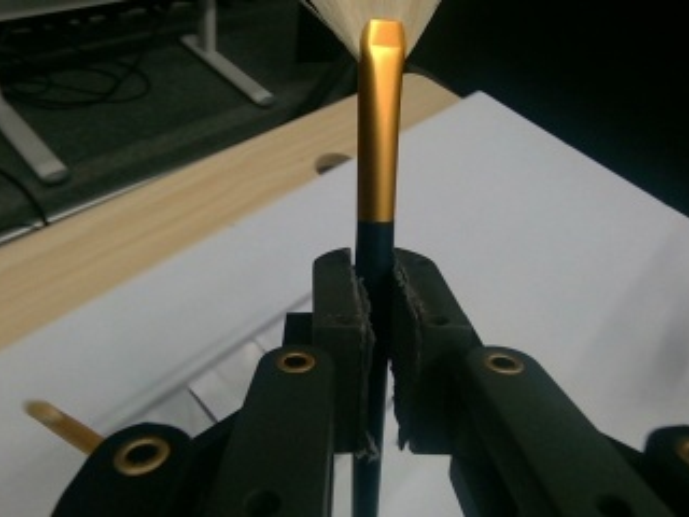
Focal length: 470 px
farther from viewpoint the makeup brush at (375, 162) vs the spot at pixel (149, 110): spot at pixel (149, 110)
farther from viewpoint the spot at pixel (470, 474) vs the spot at pixel (298, 266): spot at pixel (298, 266)
farther from viewpoint the spot at pixel (487, 188) vs the spot at pixel (255, 117): spot at pixel (255, 117)
farther from viewpoint the spot at pixel (468, 197) vs the spot at pixel (123, 334): spot at pixel (468, 197)
